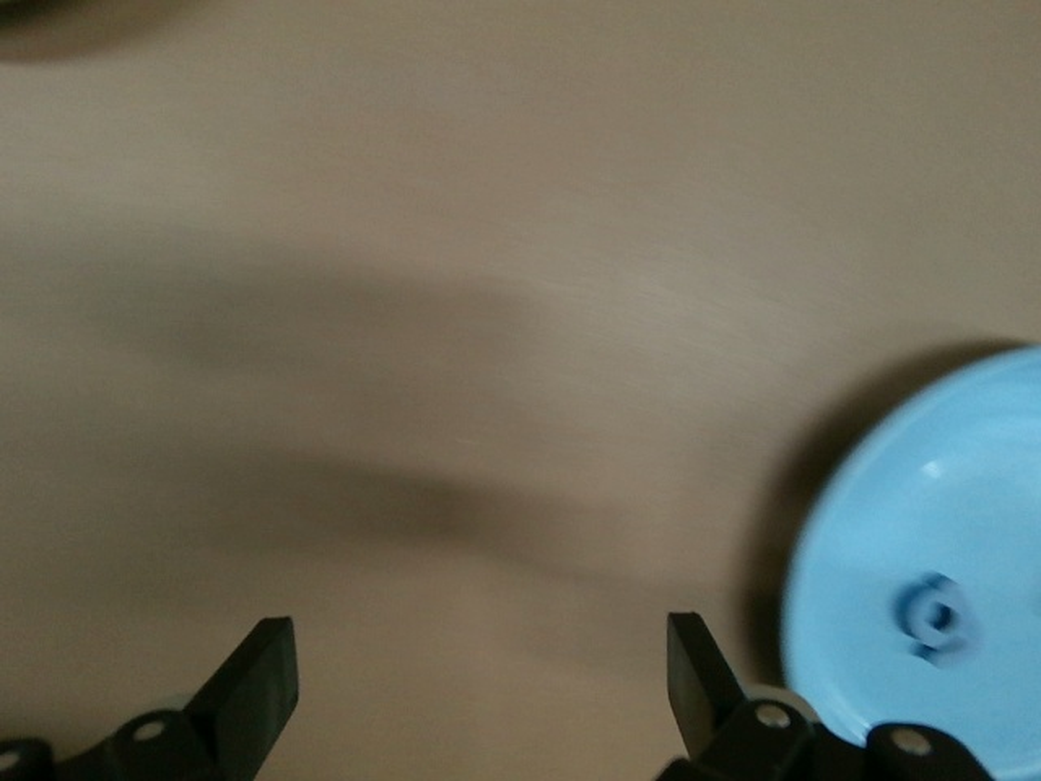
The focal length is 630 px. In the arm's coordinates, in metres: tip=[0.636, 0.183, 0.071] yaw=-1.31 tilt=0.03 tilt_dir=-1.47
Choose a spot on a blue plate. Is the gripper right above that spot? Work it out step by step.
Blue plate: at (913, 625)
Spot straight below the gripper: (487, 527)
Offset right in the picture ≈ 0.164 m
Offset up in the picture ≈ -0.042 m
Picture right, in the arm's axes = (cos(yaw), sin(yaw)) = (cos(-1.31), sin(-1.31)) = (0.258, -0.966)
Picture up, in the arm's axes = (-sin(yaw), cos(yaw)) = (0.966, 0.258)
Move = offset right × picture right + offset up × picture up = 0.164 × (0.258, -0.966) + (-0.042) × (0.966, 0.258) = (0.002, -0.169) m
Target = tip + move = (0.636, 0.183) + (0.002, -0.169) = (0.638, 0.014) m
Distance to move = √(0.002² + (-0.169)²) = 0.169 m
Lined up (within 0.02 m)? 0.169 ≥ 0.02, so no
